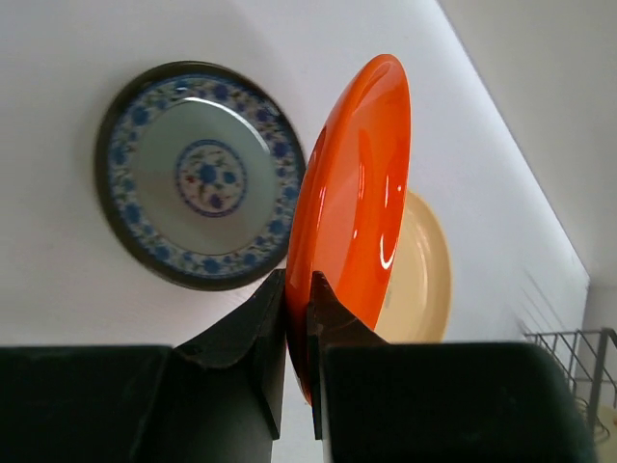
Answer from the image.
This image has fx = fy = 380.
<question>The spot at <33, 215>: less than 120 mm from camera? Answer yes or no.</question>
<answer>No.</answer>
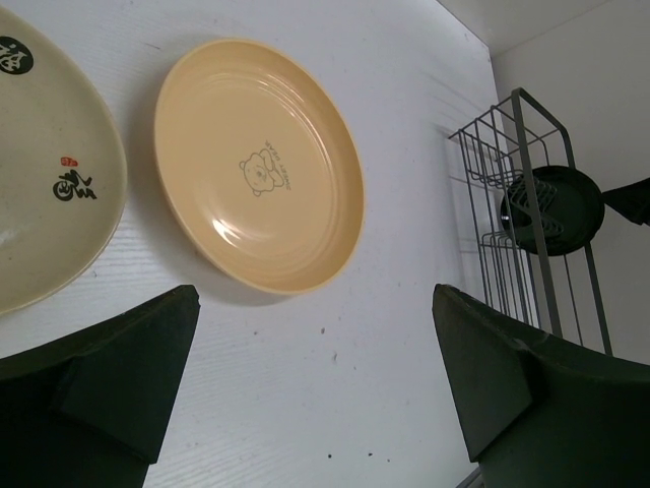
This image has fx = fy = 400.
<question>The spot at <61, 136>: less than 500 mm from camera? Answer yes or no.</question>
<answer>Yes.</answer>
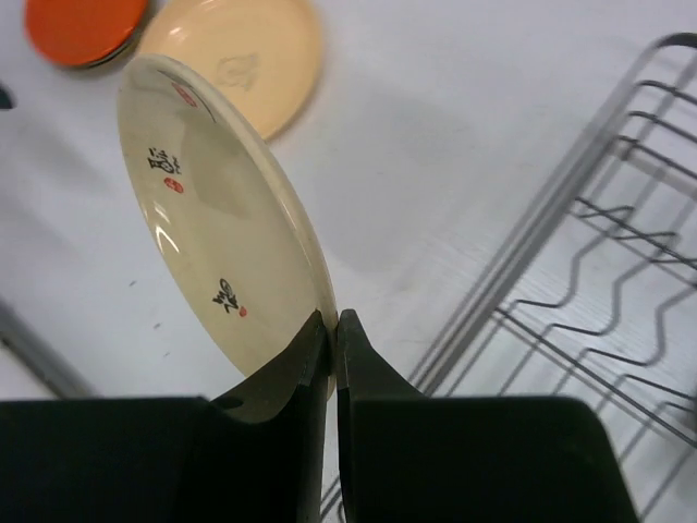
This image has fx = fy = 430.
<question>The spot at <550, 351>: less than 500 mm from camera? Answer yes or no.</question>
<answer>Yes.</answer>
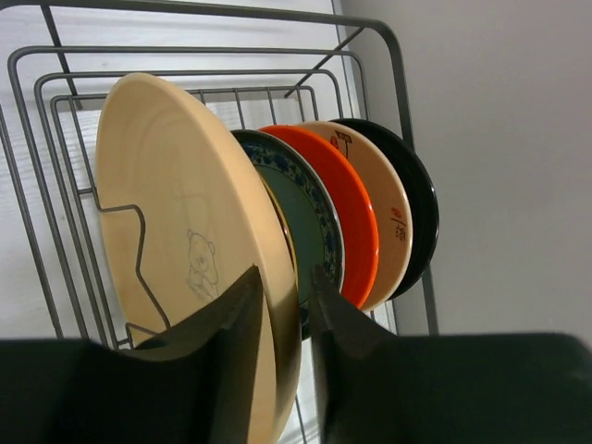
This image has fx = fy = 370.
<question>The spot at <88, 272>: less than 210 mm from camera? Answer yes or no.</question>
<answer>No.</answer>
